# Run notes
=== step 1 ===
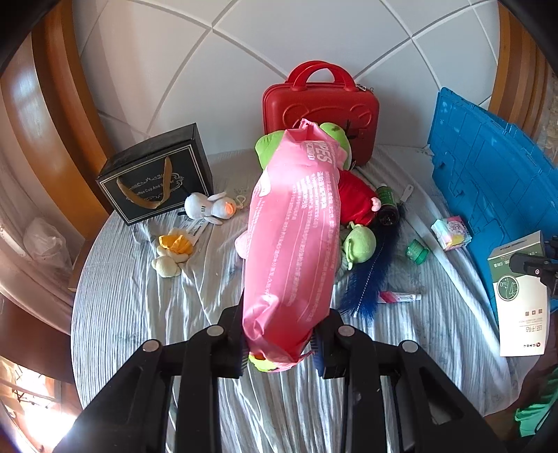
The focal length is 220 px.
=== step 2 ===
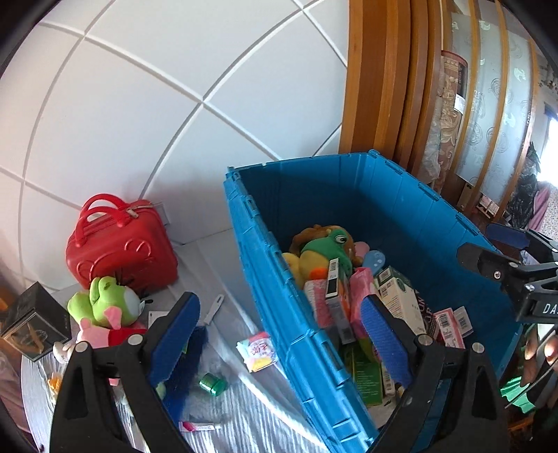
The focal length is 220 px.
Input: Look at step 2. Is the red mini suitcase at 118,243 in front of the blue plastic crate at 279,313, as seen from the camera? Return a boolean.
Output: False
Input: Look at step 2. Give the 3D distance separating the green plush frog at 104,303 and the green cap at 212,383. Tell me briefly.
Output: I'd say 0.289 metres.
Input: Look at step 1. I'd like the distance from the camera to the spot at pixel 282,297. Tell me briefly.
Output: Somewhere near 0.077 metres.
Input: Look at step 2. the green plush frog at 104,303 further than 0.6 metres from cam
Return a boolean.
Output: False
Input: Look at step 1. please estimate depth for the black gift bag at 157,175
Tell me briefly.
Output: Roughly 0.432 metres.
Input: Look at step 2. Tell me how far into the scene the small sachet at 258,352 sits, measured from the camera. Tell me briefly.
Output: It's about 0.393 metres away.
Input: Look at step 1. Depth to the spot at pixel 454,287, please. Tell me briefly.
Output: The depth is 0.340 metres.
